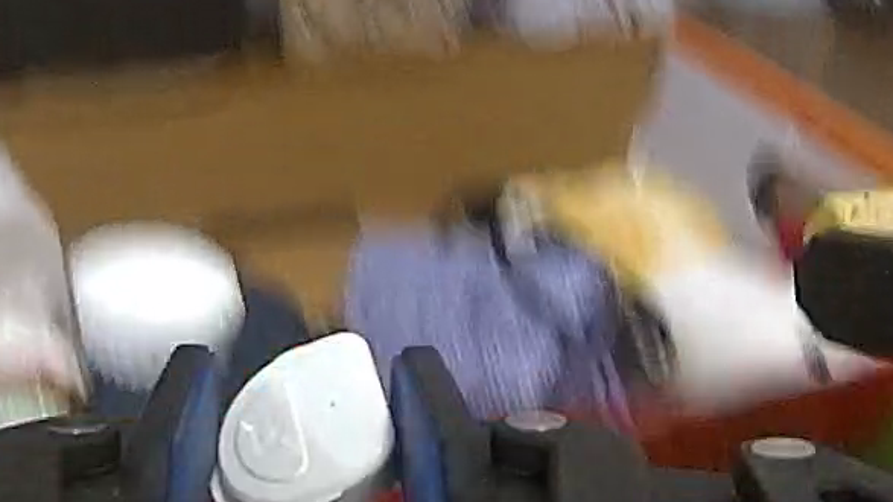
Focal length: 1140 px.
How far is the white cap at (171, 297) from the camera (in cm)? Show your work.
Real size ≈ 4.1 cm
Edge pixels: (76, 316), (240, 284)
Apparent size = √((240 − 76)² + (316 − 284)²) = 167 px
Distance from the camera = focal length × real size / apparent size = 1140 × 4.1 / 167 = 28.0 cm
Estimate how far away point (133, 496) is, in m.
0.093
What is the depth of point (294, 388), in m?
0.139
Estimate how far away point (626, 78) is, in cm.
44.5
